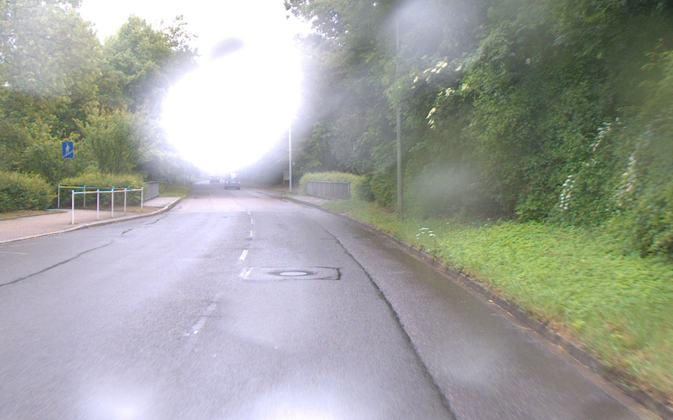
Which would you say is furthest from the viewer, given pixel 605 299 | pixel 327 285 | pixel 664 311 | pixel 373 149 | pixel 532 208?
pixel 373 149

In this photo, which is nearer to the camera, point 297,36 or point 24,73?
point 24,73

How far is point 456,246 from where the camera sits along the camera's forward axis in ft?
47.7

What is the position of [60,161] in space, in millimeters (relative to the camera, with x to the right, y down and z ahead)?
(-13174, -2220, 38312)

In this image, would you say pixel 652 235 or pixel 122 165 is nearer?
pixel 652 235

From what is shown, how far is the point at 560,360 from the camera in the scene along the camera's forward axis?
25.7ft

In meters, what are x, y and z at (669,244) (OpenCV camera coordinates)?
(4.05, 0.40, 9.60)

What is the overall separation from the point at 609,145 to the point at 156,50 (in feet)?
182

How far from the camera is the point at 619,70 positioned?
15.5 m

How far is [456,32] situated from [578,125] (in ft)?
15.2

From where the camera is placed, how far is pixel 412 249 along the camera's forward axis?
672 inches

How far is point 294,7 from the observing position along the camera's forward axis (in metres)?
30.7

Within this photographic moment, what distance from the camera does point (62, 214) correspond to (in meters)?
31.3

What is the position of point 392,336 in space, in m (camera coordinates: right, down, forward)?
(0.55, 1.19, 7.91)

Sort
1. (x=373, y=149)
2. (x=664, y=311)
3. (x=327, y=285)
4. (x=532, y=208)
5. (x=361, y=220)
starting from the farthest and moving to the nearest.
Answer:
1. (x=373, y=149)
2. (x=361, y=220)
3. (x=532, y=208)
4. (x=327, y=285)
5. (x=664, y=311)

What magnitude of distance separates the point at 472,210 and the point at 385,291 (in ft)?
39.2

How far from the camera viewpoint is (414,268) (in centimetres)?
1375

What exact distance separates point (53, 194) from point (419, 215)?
2134 centimetres

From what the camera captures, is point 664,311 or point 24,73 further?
point 24,73

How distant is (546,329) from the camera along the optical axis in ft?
26.9

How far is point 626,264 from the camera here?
983 centimetres

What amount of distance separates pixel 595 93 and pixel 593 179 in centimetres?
212

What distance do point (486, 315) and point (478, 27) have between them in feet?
40.9
